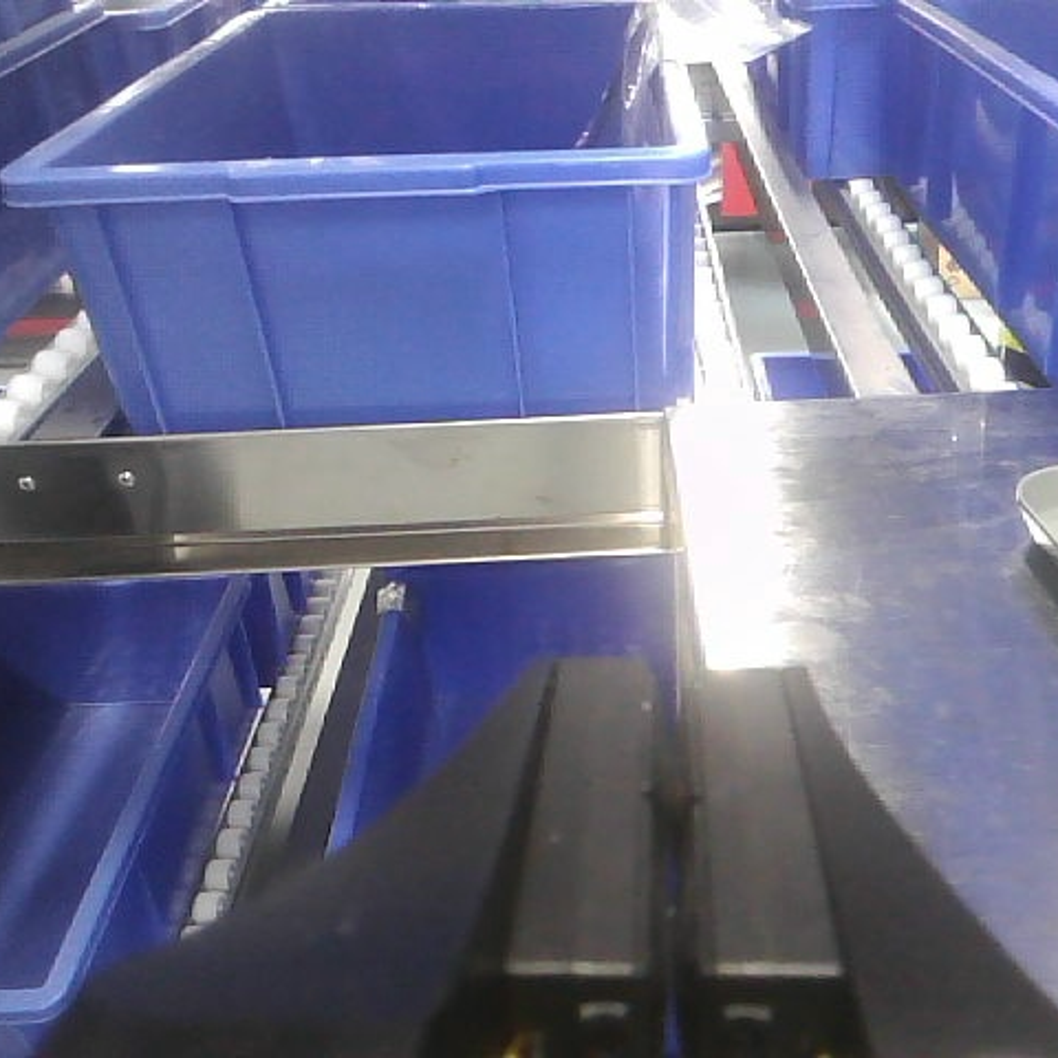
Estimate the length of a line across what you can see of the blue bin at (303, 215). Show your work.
Physical size: about 31.9 cm
Edges: (60, 226), (694, 198)
Size in the image = sqrt((694 - 60)^2 + (226 - 198)^2) = 635 px
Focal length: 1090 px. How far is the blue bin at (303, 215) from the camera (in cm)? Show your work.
Depth = focal length * physical size / size in the image = 1090 * 31.9 / 635 = 54.8 cm
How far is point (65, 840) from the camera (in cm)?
111.6
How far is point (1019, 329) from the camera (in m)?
0.71
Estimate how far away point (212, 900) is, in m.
1.04
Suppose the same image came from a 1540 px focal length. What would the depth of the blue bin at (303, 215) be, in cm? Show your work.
Depth = focal length * physical size / size in the image = 1540 * 31.9 / 635 = 77.4 cm
